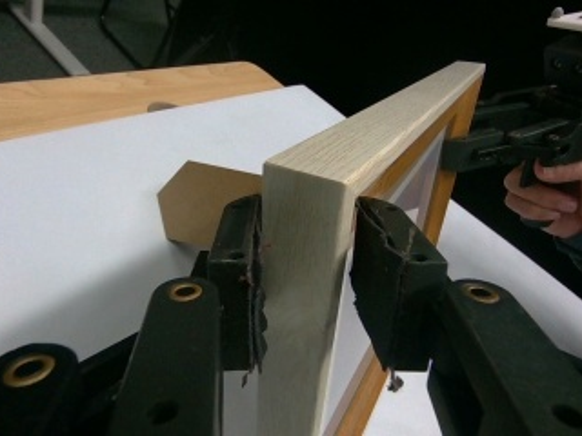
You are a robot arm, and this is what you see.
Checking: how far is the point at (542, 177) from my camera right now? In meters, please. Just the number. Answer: 0.295
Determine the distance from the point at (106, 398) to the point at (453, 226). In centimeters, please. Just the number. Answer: 50.5
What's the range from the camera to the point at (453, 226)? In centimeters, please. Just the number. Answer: 50.7
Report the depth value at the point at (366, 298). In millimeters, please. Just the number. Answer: 90
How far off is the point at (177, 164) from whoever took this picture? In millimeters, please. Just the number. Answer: 351
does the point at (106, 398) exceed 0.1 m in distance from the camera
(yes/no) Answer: no
